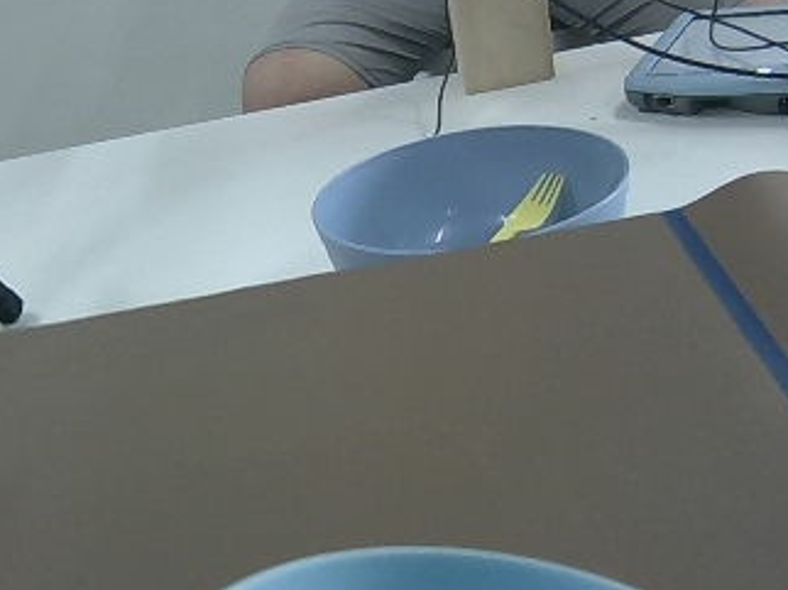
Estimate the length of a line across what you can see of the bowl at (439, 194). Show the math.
Physical span ≈ 19.6 cm
Opposite edges: (313, 217), (628, 159)
Apparent span = √((628 − 313)² + (217 − 159)²) = 320 px
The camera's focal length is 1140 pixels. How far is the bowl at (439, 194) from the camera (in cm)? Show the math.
Distance = focal length × physical span ÷ apparent span = 1140 × 19.6 ÷ 320 = 69.8 cm
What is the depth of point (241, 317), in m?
0.586
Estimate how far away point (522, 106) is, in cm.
109.6
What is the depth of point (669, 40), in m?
1.090
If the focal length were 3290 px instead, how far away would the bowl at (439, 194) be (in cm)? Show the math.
Distance = focal length × physical span ÷ apparent span = 3290 × 19.6 ÷ 320 = 201.5 cm
